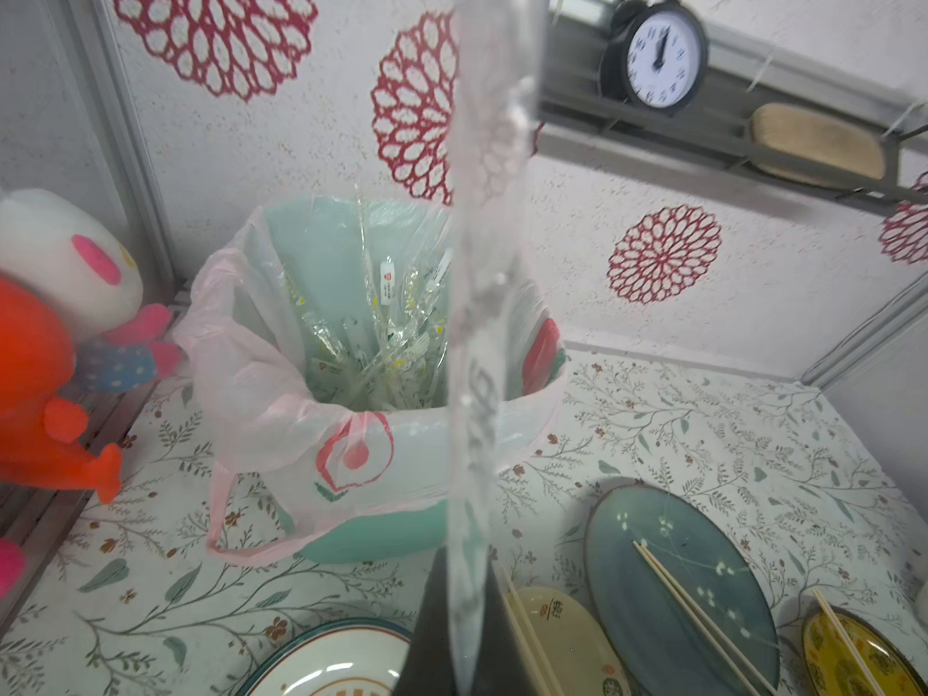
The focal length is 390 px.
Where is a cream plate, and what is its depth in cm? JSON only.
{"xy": [584, 660], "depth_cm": 36.2}
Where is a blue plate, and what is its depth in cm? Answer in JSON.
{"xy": [662, 648], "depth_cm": 38.0}
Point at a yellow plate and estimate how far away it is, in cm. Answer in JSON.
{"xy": [832, 668], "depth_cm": 41.8}
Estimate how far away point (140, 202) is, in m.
0.50
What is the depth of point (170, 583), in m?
0.33
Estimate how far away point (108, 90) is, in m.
0.42
